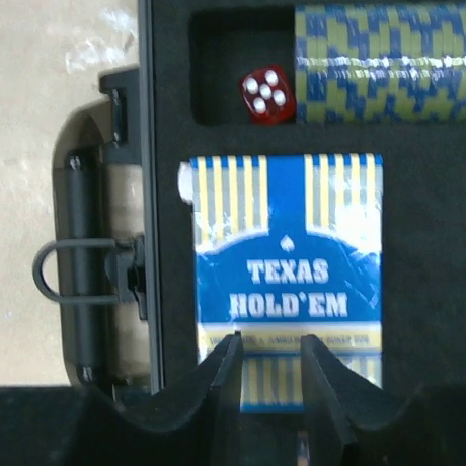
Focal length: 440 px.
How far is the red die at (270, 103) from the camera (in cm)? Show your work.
Real size: about 2.0 cm
Endpoints: (257, 70), (278, 122)
Size in the image = sqrt((278 - 257)^2 + (122 - 70)^2) = 56 px
Distance = focal length * real size / size in the image = 440 * 2.0 / 56 = 15.7 cm
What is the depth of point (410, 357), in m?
0.163
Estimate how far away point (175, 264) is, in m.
0.163
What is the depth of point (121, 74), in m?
0.161
